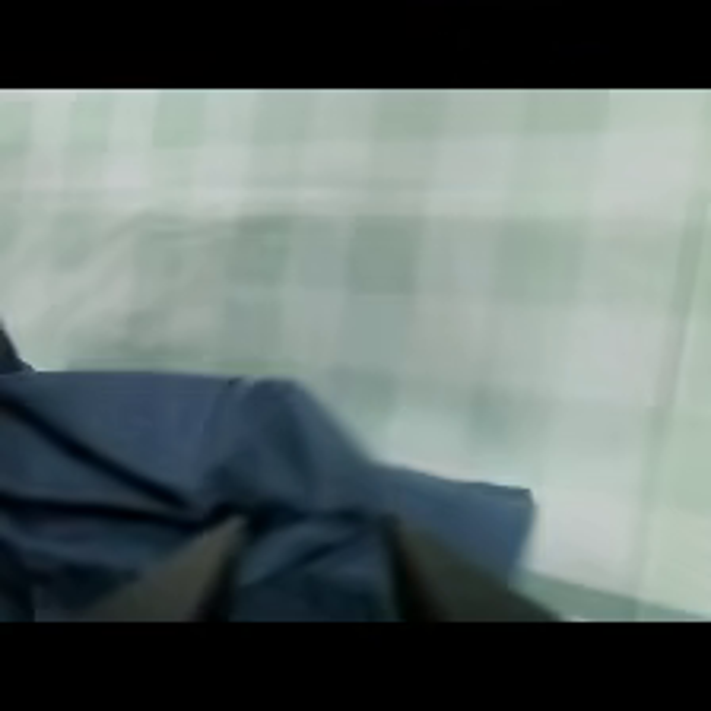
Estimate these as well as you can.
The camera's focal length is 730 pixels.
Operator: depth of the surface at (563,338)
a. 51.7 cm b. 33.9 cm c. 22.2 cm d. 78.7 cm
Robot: b
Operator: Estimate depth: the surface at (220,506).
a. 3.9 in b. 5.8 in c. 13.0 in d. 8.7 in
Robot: c
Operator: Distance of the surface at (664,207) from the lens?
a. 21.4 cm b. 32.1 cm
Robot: b
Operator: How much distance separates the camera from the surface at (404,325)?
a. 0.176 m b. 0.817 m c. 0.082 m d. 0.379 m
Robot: d
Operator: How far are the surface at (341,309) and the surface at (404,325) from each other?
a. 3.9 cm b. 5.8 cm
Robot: a
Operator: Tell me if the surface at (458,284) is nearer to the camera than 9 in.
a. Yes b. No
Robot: b
